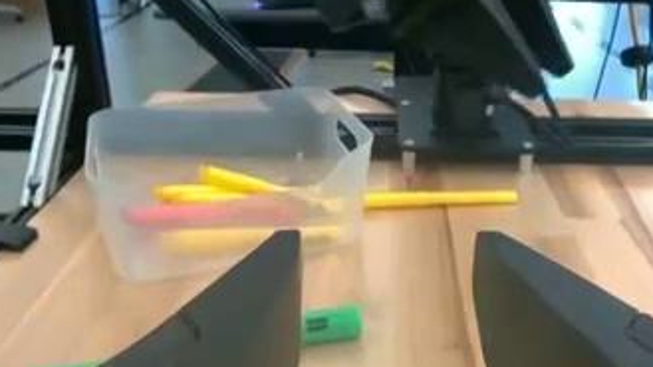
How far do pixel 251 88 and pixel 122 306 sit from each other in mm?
261

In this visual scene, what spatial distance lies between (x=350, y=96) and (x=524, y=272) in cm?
67.2

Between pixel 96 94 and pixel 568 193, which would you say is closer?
pixel 568 193

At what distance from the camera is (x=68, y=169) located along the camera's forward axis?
58.9cm

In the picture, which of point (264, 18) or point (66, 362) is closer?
point (66, 362)

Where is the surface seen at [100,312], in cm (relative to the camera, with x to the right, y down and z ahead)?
(-14.2, 8.1, 41.1)

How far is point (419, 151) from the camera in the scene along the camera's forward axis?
0.58 metres

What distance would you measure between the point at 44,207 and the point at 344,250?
25.6 centimetres

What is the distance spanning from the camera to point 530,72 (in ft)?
1.02

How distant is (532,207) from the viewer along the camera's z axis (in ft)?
1.71

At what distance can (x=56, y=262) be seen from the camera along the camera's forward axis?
18.20 inches

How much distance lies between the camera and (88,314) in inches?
16.10

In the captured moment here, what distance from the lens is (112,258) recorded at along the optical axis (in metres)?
0.44

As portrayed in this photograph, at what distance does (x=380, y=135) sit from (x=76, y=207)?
10.85 inches

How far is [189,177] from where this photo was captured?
562 mm

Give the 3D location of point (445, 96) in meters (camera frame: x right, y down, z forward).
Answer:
(0.110, -0.081, 0.595)

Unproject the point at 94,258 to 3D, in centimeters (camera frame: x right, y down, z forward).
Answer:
(-16.6, 5.4, 46.7)

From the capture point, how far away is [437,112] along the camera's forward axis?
2.005 feet

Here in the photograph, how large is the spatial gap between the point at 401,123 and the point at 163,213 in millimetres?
280

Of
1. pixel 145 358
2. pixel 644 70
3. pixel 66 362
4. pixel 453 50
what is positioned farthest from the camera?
pixel 644 70

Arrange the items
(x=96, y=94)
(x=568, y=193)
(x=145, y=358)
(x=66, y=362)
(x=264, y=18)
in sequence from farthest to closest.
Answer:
(x=264, y=18) > (x=96, y=94) > (x=568, y=193) > (x=66, y=362) > (x=145, y=358)

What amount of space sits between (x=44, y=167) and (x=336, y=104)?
0.25 metres

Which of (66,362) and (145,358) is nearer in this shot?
(145,358)
